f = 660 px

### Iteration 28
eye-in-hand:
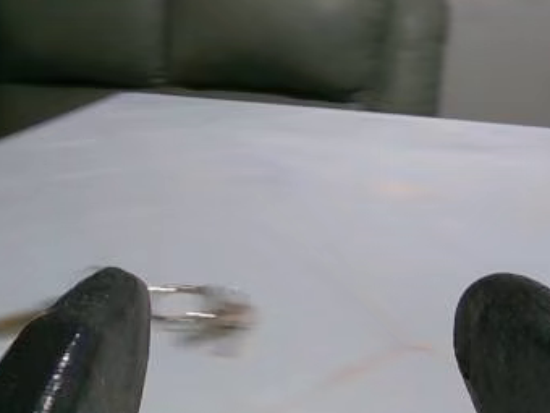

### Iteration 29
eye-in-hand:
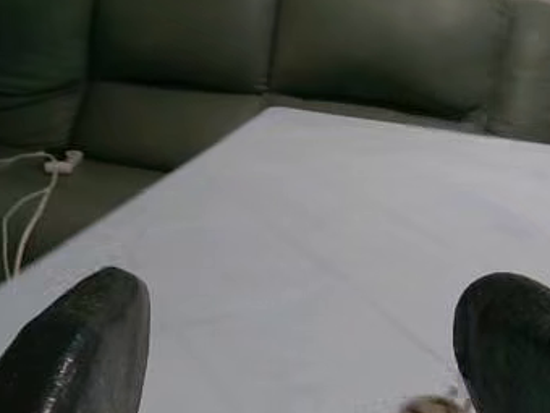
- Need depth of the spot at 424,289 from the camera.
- It's roughly 15.1 inches from the lens.
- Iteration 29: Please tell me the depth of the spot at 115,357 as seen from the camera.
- 3.1 inches.
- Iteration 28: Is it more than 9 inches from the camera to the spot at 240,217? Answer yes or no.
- yes
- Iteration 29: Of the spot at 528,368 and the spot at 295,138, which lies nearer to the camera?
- The spot at 528,368 is closer to the camera.
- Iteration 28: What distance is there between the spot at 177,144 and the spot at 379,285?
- Best guess: 16.2 inches.
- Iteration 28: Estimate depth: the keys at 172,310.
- Approximately 12.5 inches.
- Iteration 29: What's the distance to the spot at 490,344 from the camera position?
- The camera is 3.7 inches from the spot at 490,344.
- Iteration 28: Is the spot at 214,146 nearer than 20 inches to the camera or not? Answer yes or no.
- no
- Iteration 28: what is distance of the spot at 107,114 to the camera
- Roughly 32.2 inches from the viewpoint.
